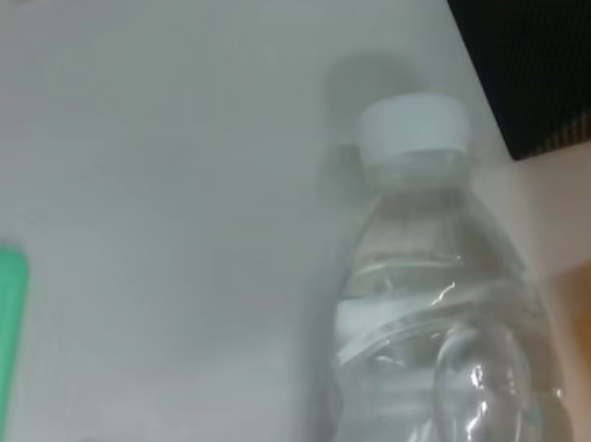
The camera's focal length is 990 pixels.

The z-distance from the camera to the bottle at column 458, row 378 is twenty-four centimetres.
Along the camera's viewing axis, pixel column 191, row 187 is twenty-nine centimetres out.
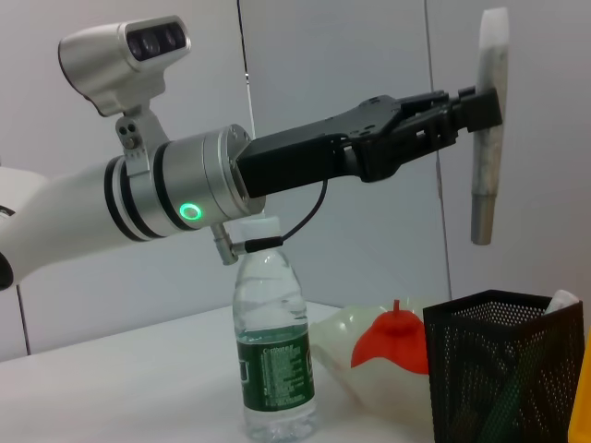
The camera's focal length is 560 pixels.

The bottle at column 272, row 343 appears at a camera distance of forty-three centimetres.
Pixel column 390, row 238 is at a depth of seventy-four centimetres.
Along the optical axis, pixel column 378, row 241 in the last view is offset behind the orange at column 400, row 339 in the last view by twenty-seven centimetres.
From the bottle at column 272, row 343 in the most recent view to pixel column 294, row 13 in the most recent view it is fifty-six centimetres.
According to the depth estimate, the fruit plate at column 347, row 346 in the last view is fifty-seven centimetres from the camera.
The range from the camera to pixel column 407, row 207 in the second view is seventy-one centimetres.
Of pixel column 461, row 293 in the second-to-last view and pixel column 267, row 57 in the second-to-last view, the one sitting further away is pixel column 267, row 57 in the second-to-last view.
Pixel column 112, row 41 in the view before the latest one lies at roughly thirty centimetres from the camera.
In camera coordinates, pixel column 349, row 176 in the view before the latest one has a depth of thirty centimetres.
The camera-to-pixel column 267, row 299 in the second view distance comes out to forty-three centimetres.
